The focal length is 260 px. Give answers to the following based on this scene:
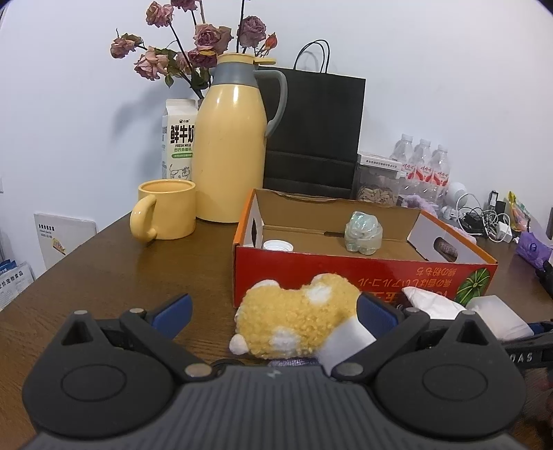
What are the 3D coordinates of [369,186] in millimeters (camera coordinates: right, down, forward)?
(221, -105, 569)

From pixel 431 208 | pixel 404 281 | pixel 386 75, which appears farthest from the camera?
pixel 386 75

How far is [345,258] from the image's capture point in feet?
0.730

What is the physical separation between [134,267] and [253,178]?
0.850 feet

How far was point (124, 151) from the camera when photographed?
0.682m

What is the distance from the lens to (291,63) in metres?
0.575

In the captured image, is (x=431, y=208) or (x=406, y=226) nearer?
(x=406, y=226)

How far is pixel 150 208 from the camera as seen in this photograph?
342 mm

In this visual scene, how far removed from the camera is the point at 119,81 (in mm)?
599

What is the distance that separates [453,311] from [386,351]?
0.612ft

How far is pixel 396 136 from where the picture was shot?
630 millimetres

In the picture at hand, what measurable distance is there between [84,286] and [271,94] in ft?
1.711

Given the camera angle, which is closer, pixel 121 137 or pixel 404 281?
pixel 404 281

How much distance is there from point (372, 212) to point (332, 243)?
0.099m

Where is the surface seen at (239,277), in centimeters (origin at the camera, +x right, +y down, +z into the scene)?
(-3.2, 4.3, 23.2)

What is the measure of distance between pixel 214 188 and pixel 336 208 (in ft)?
0.701

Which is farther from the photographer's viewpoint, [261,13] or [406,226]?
[261,13]

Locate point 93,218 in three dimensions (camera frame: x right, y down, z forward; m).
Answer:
(-0.659, -0.046, 0.770)

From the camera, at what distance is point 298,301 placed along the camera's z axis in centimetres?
17.9

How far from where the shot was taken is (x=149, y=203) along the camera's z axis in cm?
32.8

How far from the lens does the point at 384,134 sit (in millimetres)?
632

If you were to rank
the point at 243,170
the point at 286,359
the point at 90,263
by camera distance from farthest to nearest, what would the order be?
1. the point at 243,170
2. the point at 90,263
3. the point at 286,359

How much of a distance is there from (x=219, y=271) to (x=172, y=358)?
0.833 ft
